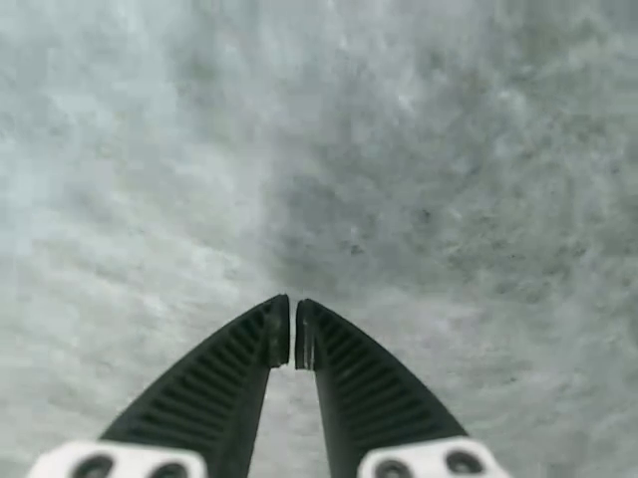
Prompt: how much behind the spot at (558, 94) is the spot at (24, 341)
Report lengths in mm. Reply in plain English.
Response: Approximately 31mm.

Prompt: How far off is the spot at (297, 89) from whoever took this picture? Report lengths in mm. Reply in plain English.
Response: Its depth is about 103mm.

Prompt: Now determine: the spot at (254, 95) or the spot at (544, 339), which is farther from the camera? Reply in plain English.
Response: It's the spot at (544, 339).

